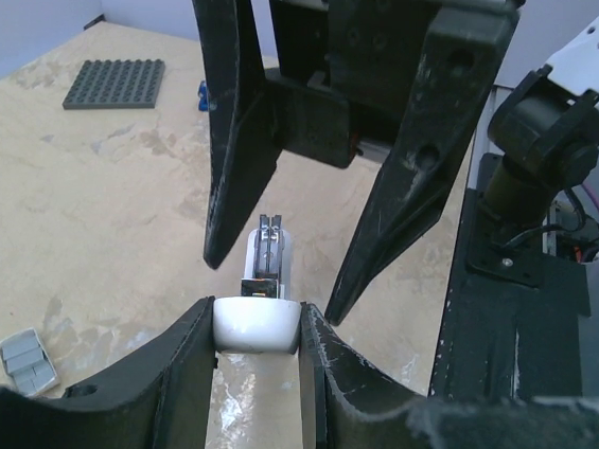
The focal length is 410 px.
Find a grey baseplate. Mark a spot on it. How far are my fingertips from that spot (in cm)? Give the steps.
Where the fingertips would meet: pixel (257, 311), depth ~ 14.8 cm
Grey baseplate: pixel (116, 84), depth ~ 61.3 cm
Ahead = object depth - fingertip depth = 61.3 - 14.8 = 46.5 cm
Right of the fingertips ~ -23.7 cm
Down from the fingertips ~ -26.1 cm
Distance = sqrt(ahead**2 + right**2 + down**2) = sqrt(46.5**2 + (-23.7)**2 + (-26.1)**2) = 58.4 cm
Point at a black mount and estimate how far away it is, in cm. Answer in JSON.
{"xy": [500, 250], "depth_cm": 41.3}
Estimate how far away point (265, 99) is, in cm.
18.9
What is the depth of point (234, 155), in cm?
17.8
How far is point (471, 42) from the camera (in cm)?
11.6
